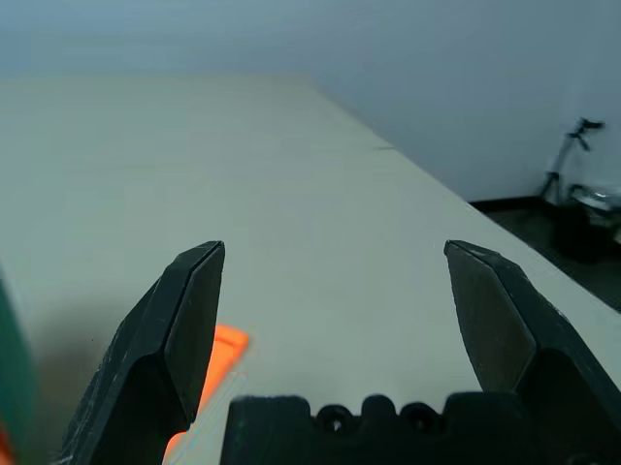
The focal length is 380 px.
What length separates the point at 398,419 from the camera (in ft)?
0.203

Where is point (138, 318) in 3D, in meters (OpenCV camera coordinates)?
(-0.036, 0.019, 0.082)

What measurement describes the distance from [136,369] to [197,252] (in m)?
0.042

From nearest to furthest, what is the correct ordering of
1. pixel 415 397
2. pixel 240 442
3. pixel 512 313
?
pixel 240 442, pixel 512 313, pixel 415 397

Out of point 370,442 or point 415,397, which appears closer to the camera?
point 370,442

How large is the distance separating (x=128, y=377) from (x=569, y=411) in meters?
0.083

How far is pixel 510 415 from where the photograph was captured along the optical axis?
0.062 metres

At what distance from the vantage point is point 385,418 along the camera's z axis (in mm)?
62

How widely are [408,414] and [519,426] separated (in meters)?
0.017

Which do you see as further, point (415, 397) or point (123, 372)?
point (415, 397)

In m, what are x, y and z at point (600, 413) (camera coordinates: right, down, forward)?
(0.051, 0.032, 0.065)

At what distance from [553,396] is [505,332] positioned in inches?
0.61

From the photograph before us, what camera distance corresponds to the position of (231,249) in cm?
29.7

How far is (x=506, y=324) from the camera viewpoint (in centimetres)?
8.6

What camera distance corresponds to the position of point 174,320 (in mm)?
82

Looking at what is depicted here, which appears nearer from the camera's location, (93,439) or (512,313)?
(93,439)

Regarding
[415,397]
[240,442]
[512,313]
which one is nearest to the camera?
[240,442]

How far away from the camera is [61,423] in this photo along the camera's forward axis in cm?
17.4

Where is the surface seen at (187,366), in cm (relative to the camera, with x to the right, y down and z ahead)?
(-2.6, 3.1, 8.6)

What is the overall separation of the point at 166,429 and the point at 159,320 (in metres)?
0.024

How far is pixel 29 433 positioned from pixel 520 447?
200 millimetres

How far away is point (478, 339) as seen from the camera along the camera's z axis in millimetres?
99

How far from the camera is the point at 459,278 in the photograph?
0.112 metres
